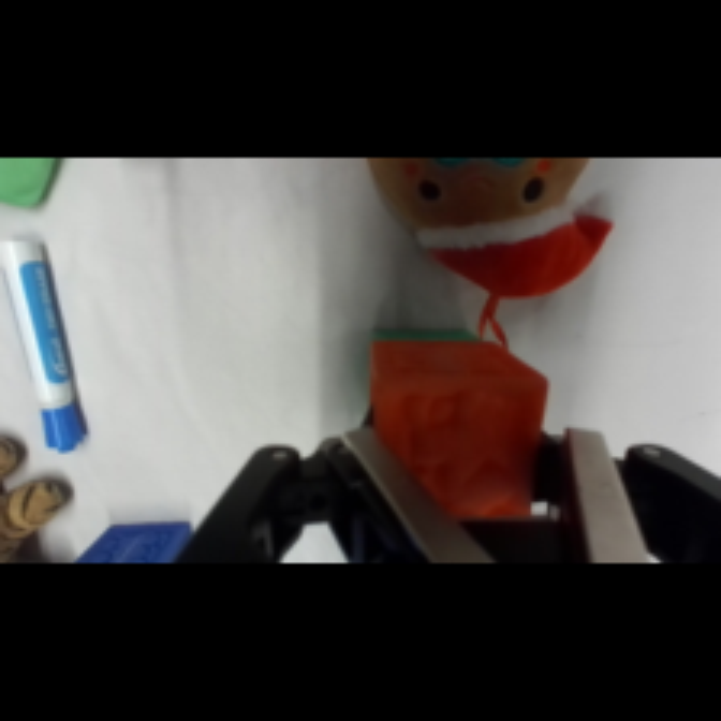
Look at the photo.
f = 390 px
The white table at (243,307) farther than the spot at (445,410) by?
Answer: ~10.8cm
What's the depth to the spot at (149,539)?
Answer: ~24.8cm
Distance of the spot at (43,416) relative to the spot at (72,226)?
Answer: ~11.3cm
Let me know the depth of the spot at (72,226).
Answer: ~21.8cm
